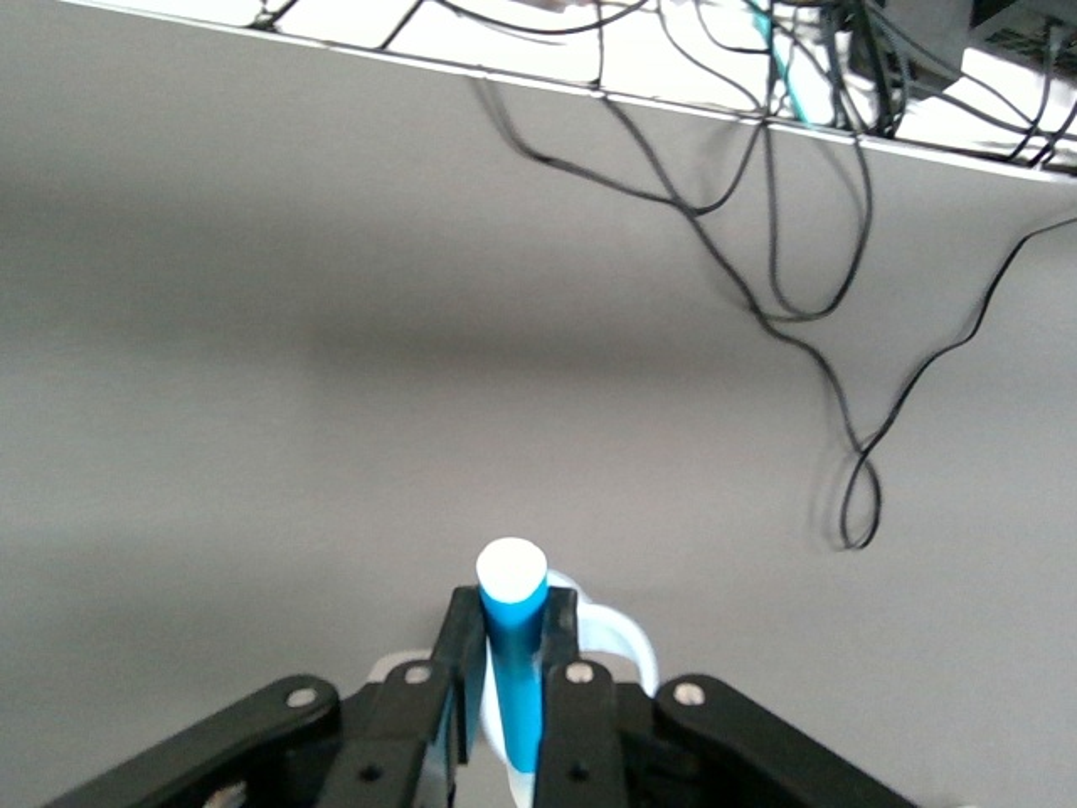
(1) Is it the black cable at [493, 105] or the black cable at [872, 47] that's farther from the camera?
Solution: The black cable at [872, 47].
